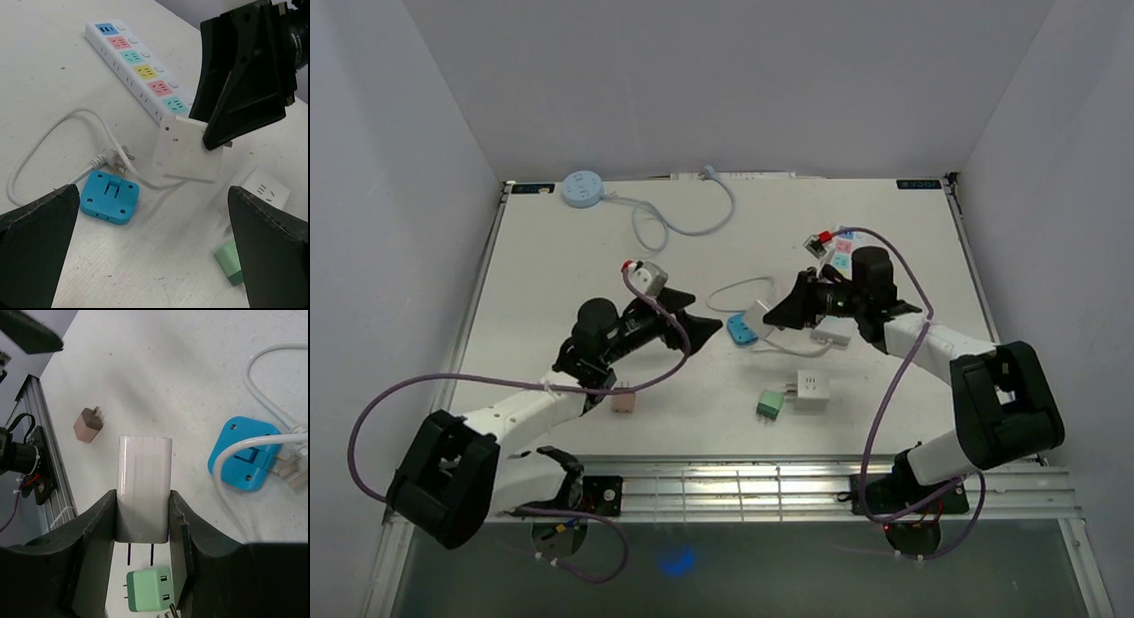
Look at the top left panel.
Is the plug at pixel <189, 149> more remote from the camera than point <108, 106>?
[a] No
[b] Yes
[a]
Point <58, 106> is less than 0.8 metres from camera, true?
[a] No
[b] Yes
[b]
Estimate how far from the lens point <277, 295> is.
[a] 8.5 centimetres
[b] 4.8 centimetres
[a]
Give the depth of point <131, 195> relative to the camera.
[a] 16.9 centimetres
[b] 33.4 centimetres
[b]
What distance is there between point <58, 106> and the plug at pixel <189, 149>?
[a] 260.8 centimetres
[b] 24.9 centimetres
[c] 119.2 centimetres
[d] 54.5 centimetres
[b]
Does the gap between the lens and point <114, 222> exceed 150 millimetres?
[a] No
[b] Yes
[b]
